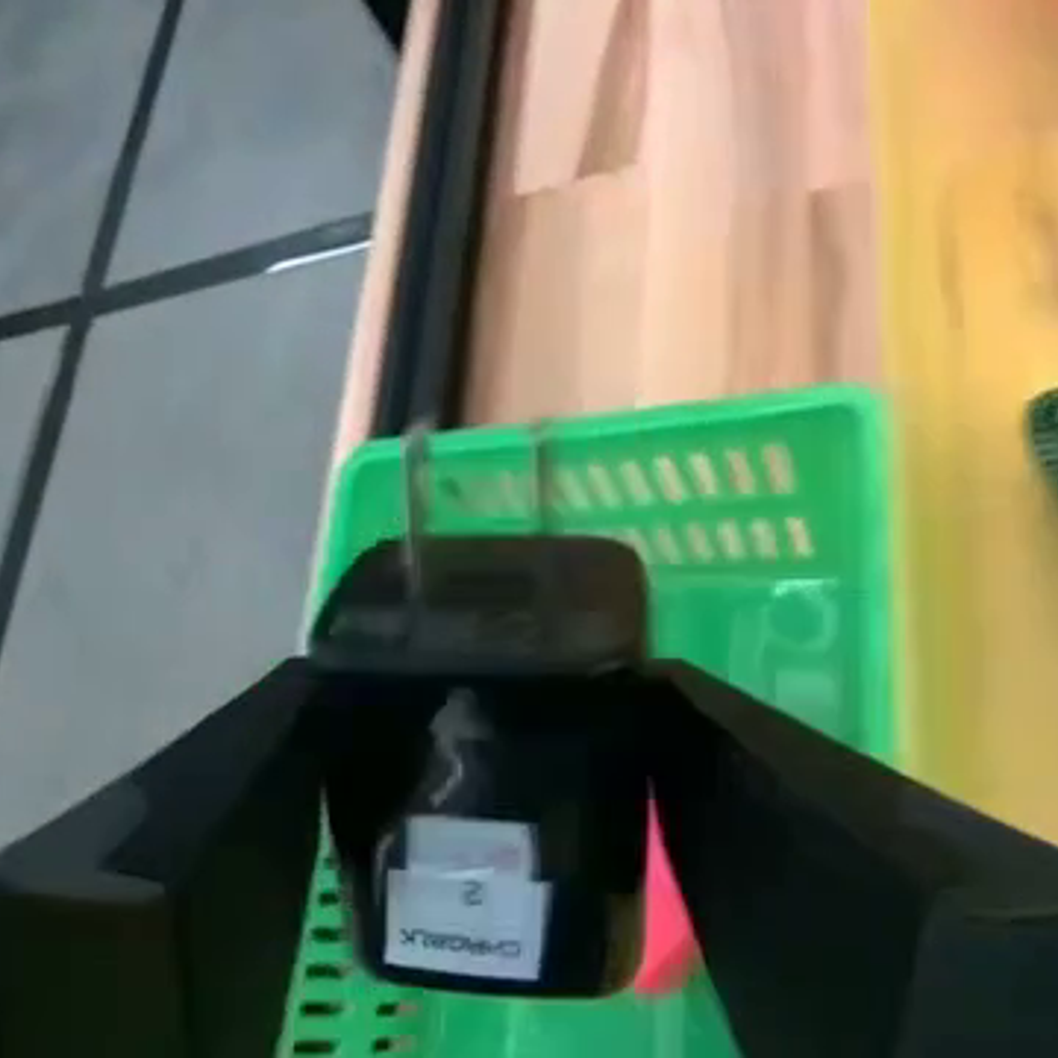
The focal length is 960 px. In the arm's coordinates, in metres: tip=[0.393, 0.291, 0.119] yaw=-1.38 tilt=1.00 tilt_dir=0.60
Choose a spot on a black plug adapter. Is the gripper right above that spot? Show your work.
Black plug adapter: pixel (471, 636)
Where the gripper would land: (493, 704)
Error right in the image ≈ 0.008 m (measured parallel to the ground, though from here the point appears left of the landing spot)
Error up in the image ≈ -0.001 m
Image right, in the arm's axes = (cos(yaw), sin(yaw)) = (cos(-1.38), sin(-1.38)) = (0.190, -0.982)
Image up, in the arm's axes = (-sin(yaw), cos(yaw)) = (0.982, 0.190)
Move = error right × image right + error up × image up = 0.008 × (0.190, -0.982) + (-0.001) × (0.982, 0.190) = (0.001, -0.008) m
Goal = tip + move = (0.393, 0.291) + (0.001, -0.008) = (0.394, 0.283) m
Distance to move = √(0.001² + (-0.008)²) = 0.008 m
Lined up (within 0.02 m)? 0.008 < 0.02, so yes
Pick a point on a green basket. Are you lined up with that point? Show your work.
Green basket: pixel (639, 504)
Where the gripper would land: (493, 704)
Error right in the image ≈ -0.003 m
Error up in the image ≈ 0.071 m
Image right, in the arm's axes = (cos(yaw), sin(yaw)) = (cos(-1.38), sin(-1.38)) = (0.190, -0.982)
Image up, in the arm's axes = (-sin(yaw), cos(yaw)) = (0.982, 0.190)
Move = error right × image right + error up × image up = -0.003 × (0.190, -0.982) + 0.071 × (0.982, 0.190) = (0.069, 0.016) m
Goal = tip + move = (0.393, 0.291) + (0.069, 0.016) = (0.462, 0.307) m
Distance to move = √(0.069² + 0.016²) = 0.071 m
Lined up (within 0.02 m)? 0.071 ≥ 0.02, so no
